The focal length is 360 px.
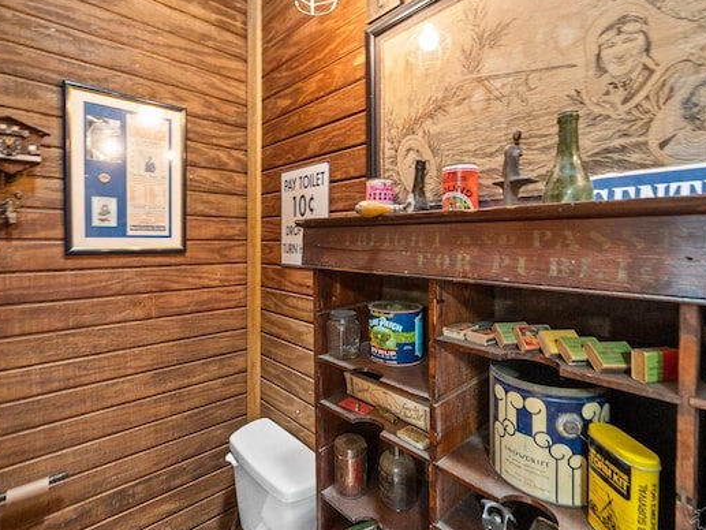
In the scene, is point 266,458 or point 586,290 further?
point 266,458

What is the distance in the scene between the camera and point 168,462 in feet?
5.15

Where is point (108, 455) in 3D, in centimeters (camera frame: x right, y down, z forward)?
(-100, 77, 142)

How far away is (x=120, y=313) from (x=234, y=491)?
41.5 inches

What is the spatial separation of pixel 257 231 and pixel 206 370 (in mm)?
715

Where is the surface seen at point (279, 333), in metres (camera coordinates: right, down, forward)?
(-0.36, 0.33, 1.71)

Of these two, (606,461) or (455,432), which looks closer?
(606,461)

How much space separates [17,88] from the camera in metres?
1.18

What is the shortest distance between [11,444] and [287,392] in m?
1.01

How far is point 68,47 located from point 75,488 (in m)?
1.68

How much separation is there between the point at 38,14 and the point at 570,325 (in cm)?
194

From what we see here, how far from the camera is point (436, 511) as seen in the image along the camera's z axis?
0.79 meters

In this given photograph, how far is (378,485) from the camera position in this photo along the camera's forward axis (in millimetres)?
1058

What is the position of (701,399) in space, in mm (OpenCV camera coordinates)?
(453, 176, 507)

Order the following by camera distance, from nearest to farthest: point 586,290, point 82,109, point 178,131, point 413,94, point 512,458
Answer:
point 586,290, point 512,458, point 413,94, point 82,109, point 178,131

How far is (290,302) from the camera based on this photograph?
1.63m

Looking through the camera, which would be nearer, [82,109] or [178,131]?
[82,109]

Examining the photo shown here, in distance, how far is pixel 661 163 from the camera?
71 cm

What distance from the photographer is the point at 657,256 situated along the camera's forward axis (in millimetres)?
509

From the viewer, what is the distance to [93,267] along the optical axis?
1366mm

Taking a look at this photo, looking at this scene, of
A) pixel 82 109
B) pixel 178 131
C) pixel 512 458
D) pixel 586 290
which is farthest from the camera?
pixel 178 131

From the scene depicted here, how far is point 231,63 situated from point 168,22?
11.9 inches

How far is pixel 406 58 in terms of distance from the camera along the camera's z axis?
3.68ft
